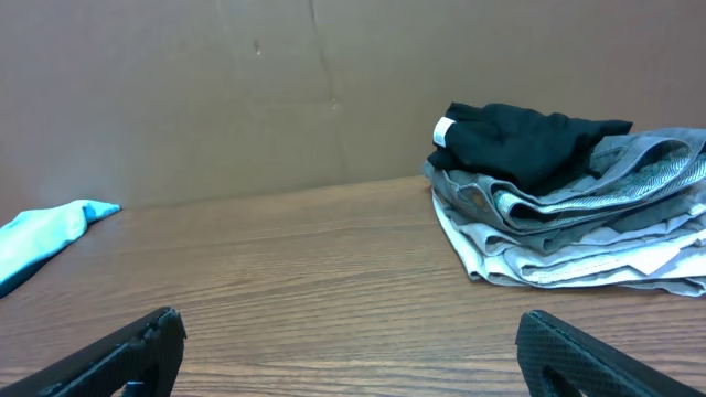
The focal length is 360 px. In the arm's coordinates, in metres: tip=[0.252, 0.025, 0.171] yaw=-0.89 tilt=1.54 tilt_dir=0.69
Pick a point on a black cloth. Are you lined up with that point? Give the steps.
Black cloth: pixel (523, 147)
Going straight down, the gripper lands: below the picture
Offset right in the picture: about 0.168 m
Offset up in the picture: about 0.290 m
Picture right, in the arm's axes = (cos(yaw), sin(yaw)) = (cos(-0.89), sin(-0.89)) = (0.629, -0.777)
Picture up, in the arm's axes = (-sin(yaw), cos(yaw)) = (0.777, 0.629)
Move = offset right * picture right + offset up * picture up = 0.168 * (0.629, -0.777) + 0.290 * (0.777, 0.629) = (0.331, 0.052) m
Goal = tip + move = (0.252, 0.025) + (0.331, 0.052) = (0.583, 0.077) m
Length of the move = sqrt(0.331^2 + 0.052^2) = 0.335 m
Lined up (within 0.02 m)? 0.335 >= 0.02, so no
